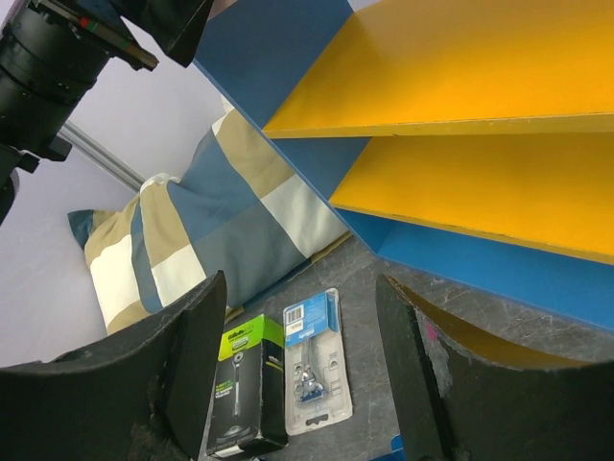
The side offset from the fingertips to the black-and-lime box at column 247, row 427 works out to 7.1 centimeters to the left.
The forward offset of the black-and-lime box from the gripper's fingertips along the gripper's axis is 3.8 centimeters.
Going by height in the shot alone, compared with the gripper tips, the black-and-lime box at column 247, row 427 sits lower.
